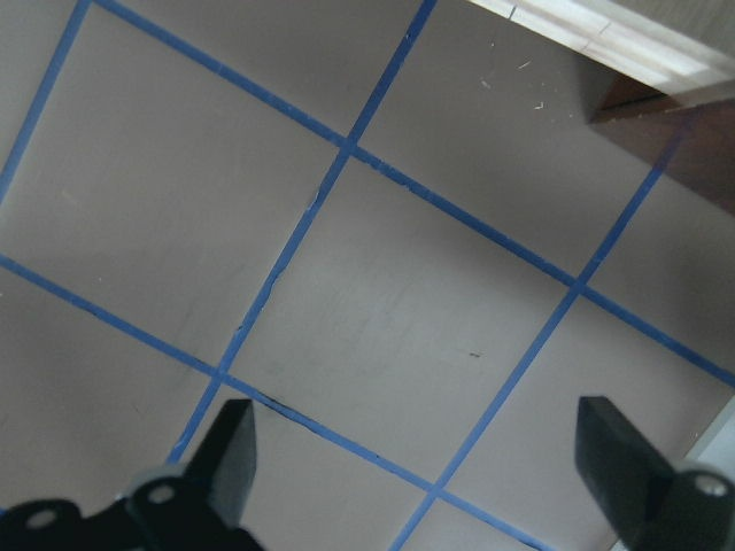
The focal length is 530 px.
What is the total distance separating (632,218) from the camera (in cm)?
46.7

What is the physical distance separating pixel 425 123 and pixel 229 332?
0.829 ft

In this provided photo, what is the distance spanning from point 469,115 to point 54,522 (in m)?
0.43

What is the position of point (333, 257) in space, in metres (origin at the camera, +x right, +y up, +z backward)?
(-0.034, 0.015, -0.470)

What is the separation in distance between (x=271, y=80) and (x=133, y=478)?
383 millimetres

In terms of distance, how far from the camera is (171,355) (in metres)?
0.48

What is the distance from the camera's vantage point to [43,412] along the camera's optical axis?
487 millimetres

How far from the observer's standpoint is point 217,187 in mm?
461

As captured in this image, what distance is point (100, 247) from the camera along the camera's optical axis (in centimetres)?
46.7

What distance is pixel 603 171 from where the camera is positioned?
0.46m

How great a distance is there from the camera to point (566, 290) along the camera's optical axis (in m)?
0.48

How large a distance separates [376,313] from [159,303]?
0.19 metres

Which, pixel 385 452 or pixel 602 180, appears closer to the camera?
pixel 602 180

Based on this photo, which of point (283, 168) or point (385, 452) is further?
point (385, 452)

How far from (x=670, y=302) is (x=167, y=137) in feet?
1.53

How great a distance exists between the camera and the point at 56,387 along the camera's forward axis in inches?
19.02

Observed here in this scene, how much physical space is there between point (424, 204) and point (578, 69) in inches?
6.80

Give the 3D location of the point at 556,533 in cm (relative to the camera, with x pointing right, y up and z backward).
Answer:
(17.6, -24.9, -50.8)

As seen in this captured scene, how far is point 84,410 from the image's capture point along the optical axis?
48.6cm

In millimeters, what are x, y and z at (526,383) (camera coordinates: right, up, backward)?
(141, -101, -488)
